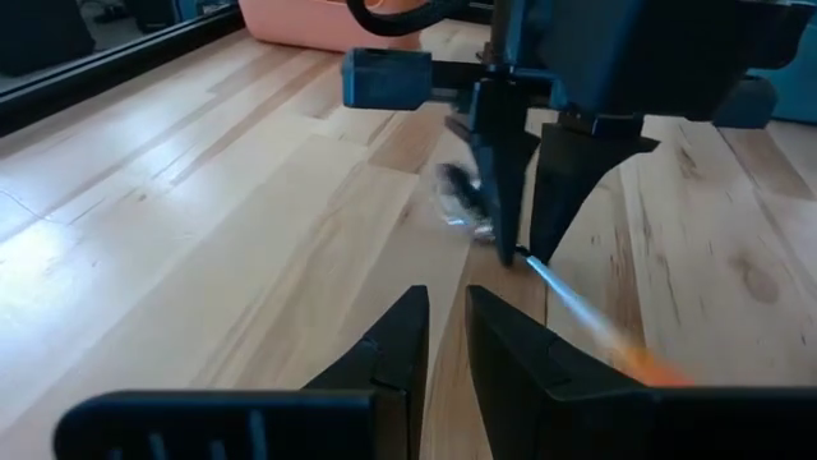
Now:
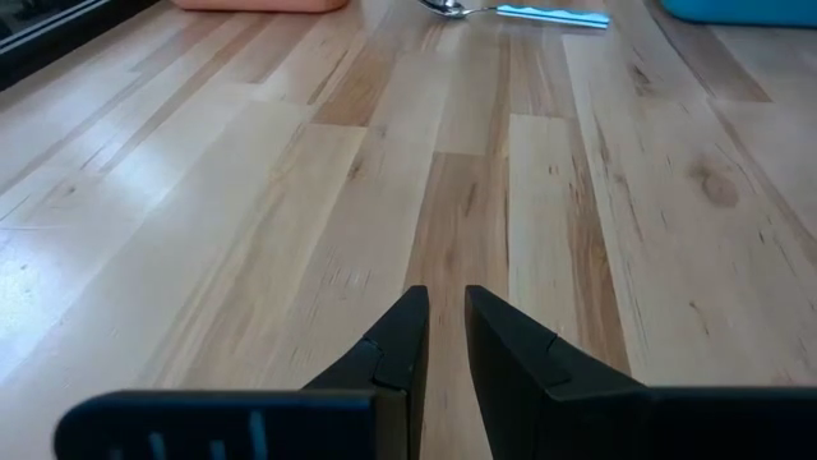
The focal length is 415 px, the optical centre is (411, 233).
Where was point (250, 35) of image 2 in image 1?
[317, 71]
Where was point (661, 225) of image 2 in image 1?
[700, 311]
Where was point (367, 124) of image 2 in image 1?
[419, 172]
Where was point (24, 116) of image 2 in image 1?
[110, 123]
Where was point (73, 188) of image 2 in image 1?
[144, 196]
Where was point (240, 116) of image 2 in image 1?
[302, 148]
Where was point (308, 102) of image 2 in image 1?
[366, 143]
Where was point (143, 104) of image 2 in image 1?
[214, 124]
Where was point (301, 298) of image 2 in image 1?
[345, 333]
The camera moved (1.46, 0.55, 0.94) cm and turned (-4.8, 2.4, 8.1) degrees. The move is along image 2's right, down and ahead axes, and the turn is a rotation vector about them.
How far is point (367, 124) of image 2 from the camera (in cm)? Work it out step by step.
Same point in image 1: (419, 172)
Lens distortion: small
Corrected for the turn = (419, 172) rotated by (4.8, -2.4, -8.1) degrees = (390, 137)
Parallax in x = 390 - 367 = 23 px
Pixels from centre = 390 - 411 = -21 px
Depth = (focal length * move right - pixels from centre * move ahead) / parallax = (415 * 1.46 - (-21) * 0.94) / 23 = (605.9 - (-19.74)) / 23 = 625.64 / 23 = 27.2 cm
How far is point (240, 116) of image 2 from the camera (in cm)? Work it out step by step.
Same point in image 1: (302, 148)
Lens distortion: small
Corrected for the turn = (302, 148) rotated by (4.8, -2.4, -8.1) degrees = (267, 128)
Parallax in x = 267 - 240 = 27 px
Pixels from centre = 267 - 411 = -144 px
Depth = (focal length * move right - pixels from centre * move ahead) / parallax = (415 * 1.46 - (-144) * 0.94) / 27 = (605.9 - (-135.36)) / 27 = 741.26 / 27 = 27.5 cm
